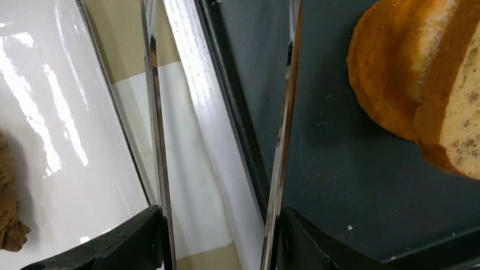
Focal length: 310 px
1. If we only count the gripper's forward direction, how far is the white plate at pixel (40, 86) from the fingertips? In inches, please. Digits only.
3.7
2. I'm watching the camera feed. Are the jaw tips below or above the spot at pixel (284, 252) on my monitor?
Above.
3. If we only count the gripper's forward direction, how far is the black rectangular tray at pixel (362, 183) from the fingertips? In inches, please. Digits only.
3.1
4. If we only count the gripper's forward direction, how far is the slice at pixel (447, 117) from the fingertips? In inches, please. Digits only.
1.2
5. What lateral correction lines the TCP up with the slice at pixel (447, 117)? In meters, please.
0.105 to the right
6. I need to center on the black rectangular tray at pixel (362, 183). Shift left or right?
right
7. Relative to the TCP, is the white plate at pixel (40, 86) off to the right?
Nope.
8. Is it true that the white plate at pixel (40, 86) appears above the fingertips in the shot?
Yep.
